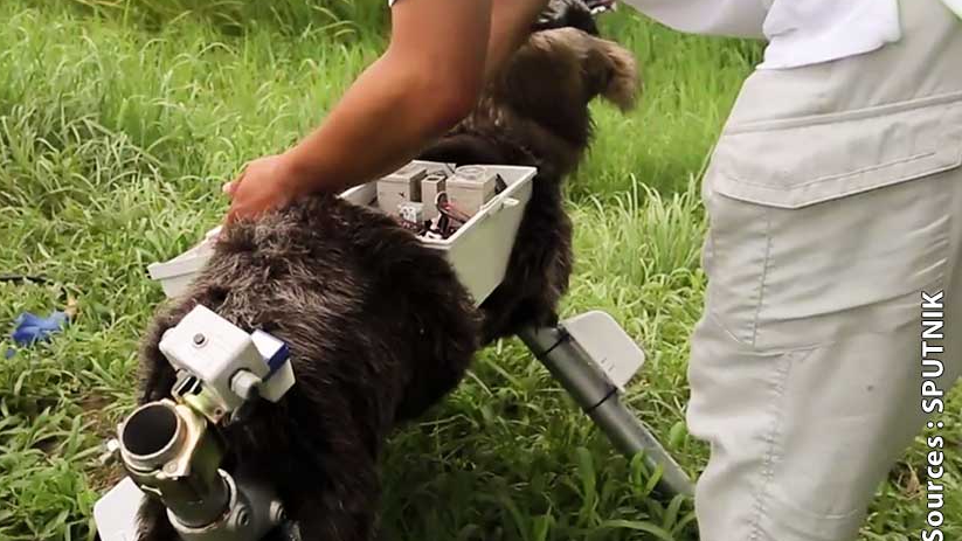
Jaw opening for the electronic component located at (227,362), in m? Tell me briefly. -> Approximately 0.09 metres.
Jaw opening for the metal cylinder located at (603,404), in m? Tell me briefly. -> Approximately 0.05 metres.
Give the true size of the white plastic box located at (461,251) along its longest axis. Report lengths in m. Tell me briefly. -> Around 0.47 metres, longest side.
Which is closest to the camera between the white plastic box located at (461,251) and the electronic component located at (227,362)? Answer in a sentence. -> That's the electronic component.
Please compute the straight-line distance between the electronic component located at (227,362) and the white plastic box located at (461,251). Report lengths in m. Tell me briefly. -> approx 0.43 metres
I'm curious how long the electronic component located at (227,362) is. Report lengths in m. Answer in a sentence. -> I'd guess 0.14 metres.
